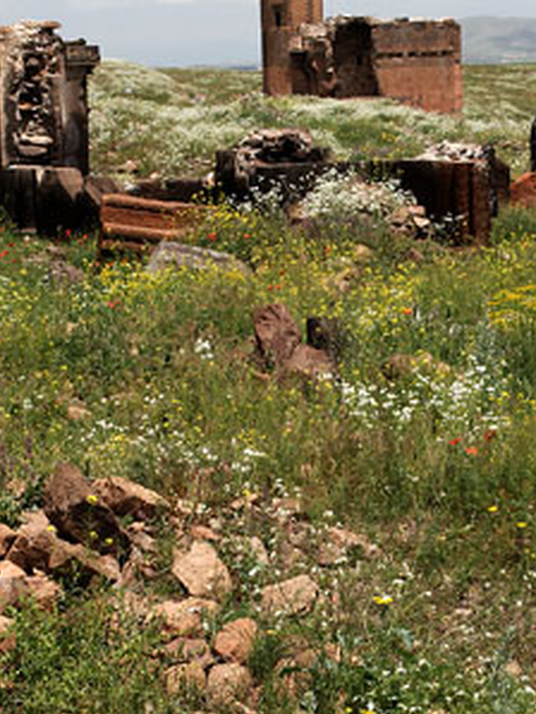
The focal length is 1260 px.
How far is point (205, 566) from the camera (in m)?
5.734
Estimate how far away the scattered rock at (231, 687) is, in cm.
489.3
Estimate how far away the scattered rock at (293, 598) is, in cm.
557.4
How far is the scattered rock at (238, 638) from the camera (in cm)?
516.0
